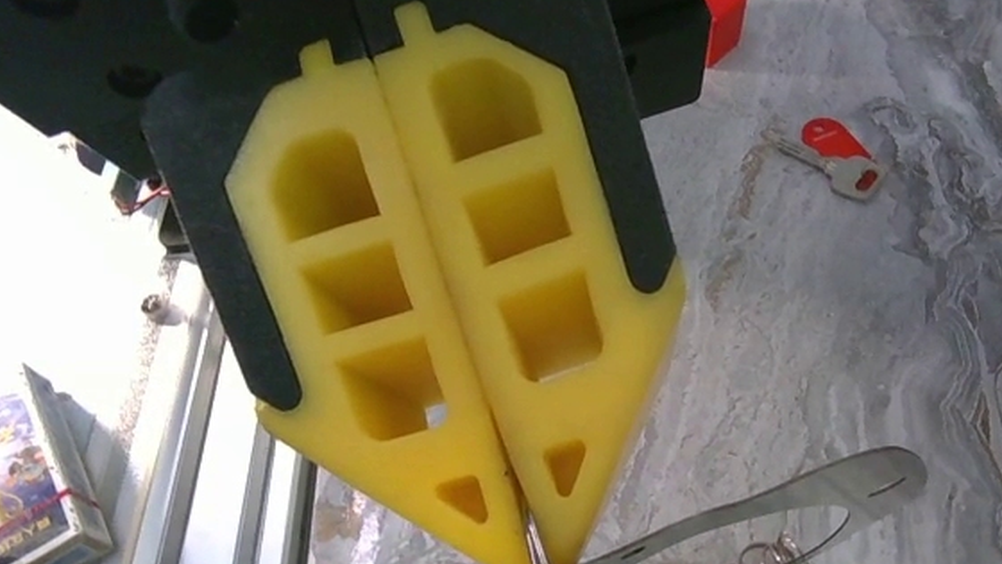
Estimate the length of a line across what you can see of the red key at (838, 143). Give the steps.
True span ≈ 3.2 cm
Endpoints: (807, 123), (858, 157)
Span in the image = √((858 − 807)² + (157 − 123)²) = 61 px
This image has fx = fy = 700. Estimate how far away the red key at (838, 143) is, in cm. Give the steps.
Depth = focal length × true span ÷ span in the image = 700 × 3.2 ÷ 61 = 36.7 cm
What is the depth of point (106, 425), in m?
0.287
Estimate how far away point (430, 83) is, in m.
0.075
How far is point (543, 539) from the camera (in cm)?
8.2
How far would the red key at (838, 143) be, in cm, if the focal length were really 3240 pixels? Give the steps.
Depth = focal length × true span ÷ span in the image = 3240 × 3.2 ÷ 61 = 170.0 cm
